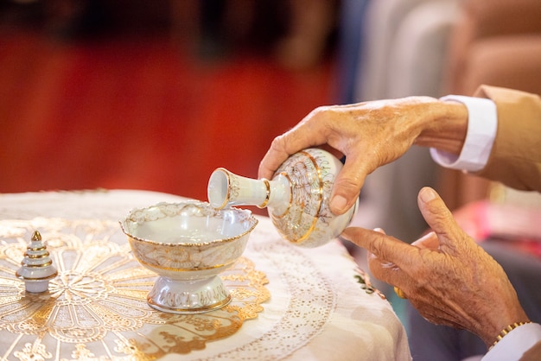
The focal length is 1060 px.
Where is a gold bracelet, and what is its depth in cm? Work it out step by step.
Position in the image: (506, 332)
Edges: (488, 348), (531, 321)
Apparent size = sqrt((531 - 488)^2 + (348 - 321)^2) = 51 px
Actual size: about 4.4 cm
Depth = focal length * actual size / apparent size = 1060 * 4.4 / 51 = 91.5 cm
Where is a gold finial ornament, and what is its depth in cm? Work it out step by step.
Position in the image: (36, 266)
Edges: (36, 292), (37, 231)
Apparent size = sqrt((37 - 36)^2 + (292 - 231)^2) = 61 px
Actual size: about 5.2 cm
Depth = focal length * actual size / apparent size = 1060 * 5.2 / 61 = 90.4 cm
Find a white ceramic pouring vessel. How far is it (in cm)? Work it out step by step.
Position in the image: (289, 197)
Edges: (209, 183), (356, 207)
Apparent size = sqrt((356 - 209)^2 + (207 - 183)^2) = 149 px
Actual size: about 12.8 cm
Depth = focal length * actual size / apparent size = 1060 * 12.8 / 149 = 91.1 cm
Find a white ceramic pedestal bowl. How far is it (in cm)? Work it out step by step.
Position in the image: (187, 252)
Edges: (120, 224), (229, 266)
Apparent size = sqrt((229 - 120)^2 + (266 - 224)^2) = 117 px
Actual size: about 9.7 cm
Depth = focal length * actual size / apparent size = 1060 * 9.7 / 117 = 87.9 cm
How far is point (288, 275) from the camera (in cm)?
96.7
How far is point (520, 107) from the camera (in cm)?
117.3
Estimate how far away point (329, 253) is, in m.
1.02
